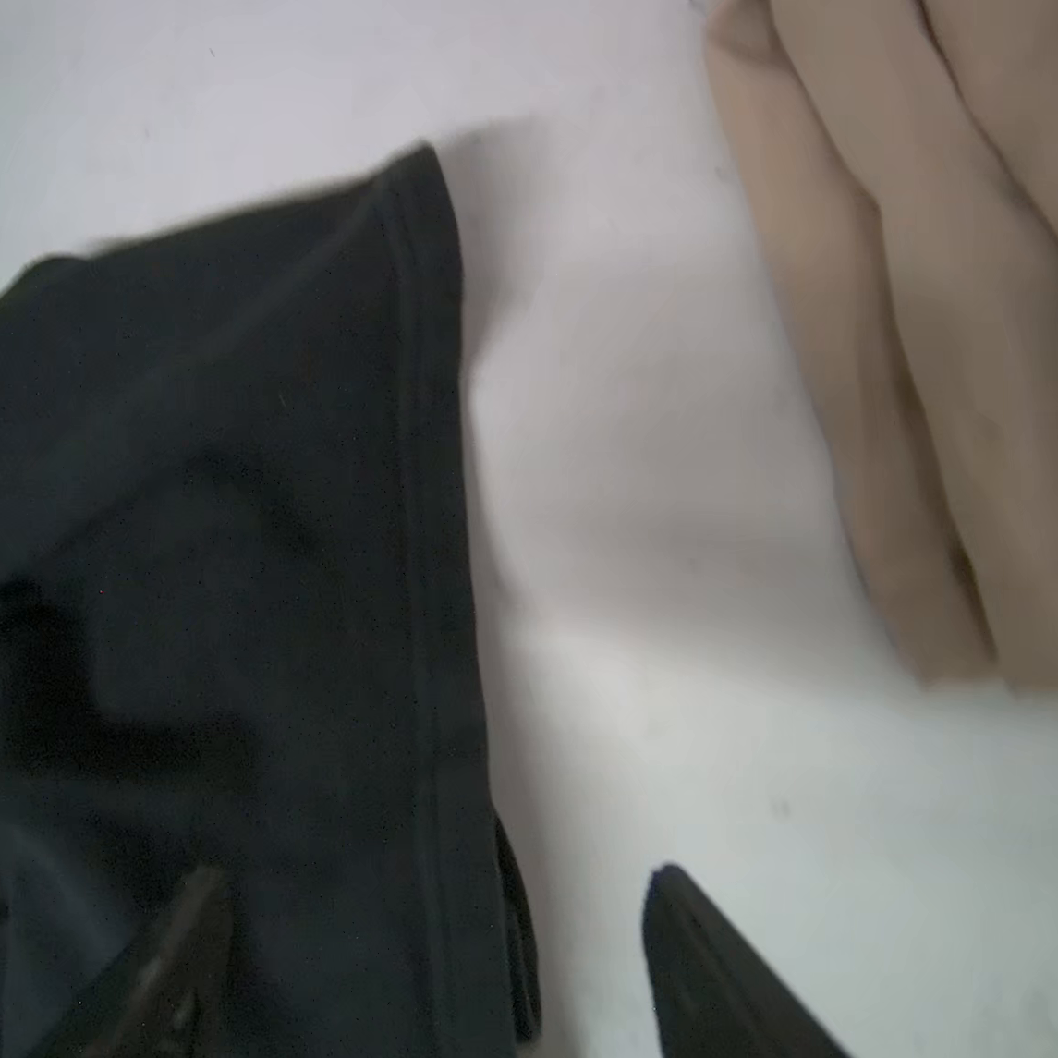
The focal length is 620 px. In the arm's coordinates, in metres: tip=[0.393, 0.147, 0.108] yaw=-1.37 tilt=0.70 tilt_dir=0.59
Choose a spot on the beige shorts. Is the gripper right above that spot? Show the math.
Beige shorts: at (1043, 331)
Spot straight below the gripper: (528, 781)
Error right in the picture: about 0.122 m
Error up in the picture: about 0.100 m
Picture right, in the arm's axes = (cos(yaw), sin(yaw)) = (cos(-1.37), sin(-1.37)) = (0.199, -0.980)
Picture up, in the arm's axes = (-sin(yaw), cos(yaw)) = (0.980, 0.199)
Move = error right * picture right + error up * picture up = 0.122 * (0.199, -0.980) + 0.100 * (0.980, 0.199) = (0.122, -0.100) m
Goal = tip + move = (0.393, 0.147) + (0.122, -0.100) = (0.515, 0.047) m
Length of the move = sqrt(0.122^2 + (-0.100)^2) = 0.158 m
Lined up (within 0.02 m)? 0.158 >= 0.02, so no
